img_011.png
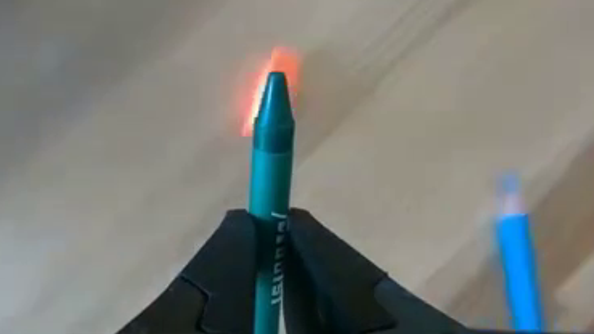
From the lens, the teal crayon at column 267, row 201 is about 9.8 cm away.
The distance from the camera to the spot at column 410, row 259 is 18.7 cm.
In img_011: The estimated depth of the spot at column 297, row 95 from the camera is 16.1 cm.
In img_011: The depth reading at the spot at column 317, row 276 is 7.6 cm.
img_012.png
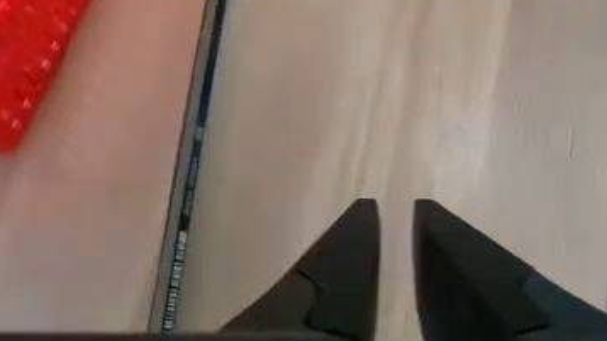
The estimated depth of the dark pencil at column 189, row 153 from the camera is 18.3 cm.
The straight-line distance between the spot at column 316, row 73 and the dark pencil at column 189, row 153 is 5.0 cm.
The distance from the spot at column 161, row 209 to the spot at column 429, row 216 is 10.6 cm.
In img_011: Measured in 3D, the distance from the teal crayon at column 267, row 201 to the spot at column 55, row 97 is 7.5 cm.
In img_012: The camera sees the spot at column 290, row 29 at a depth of 19.4 cm.
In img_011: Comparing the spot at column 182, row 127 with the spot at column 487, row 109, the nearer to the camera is the spot at column 182, row 127.
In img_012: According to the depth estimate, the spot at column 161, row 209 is 17.9 cm from the camera.
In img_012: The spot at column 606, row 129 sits 17.7 cm from the camera.
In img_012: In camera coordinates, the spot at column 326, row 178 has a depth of 17.8 cm.
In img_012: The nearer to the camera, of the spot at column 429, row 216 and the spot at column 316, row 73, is the spot at column 429, row 216.
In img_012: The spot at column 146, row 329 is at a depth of 16.9 cm.
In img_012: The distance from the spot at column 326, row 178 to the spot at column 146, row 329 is 7.0 cm.
